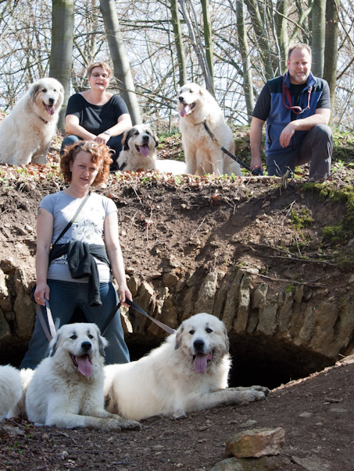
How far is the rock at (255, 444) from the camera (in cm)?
349.6
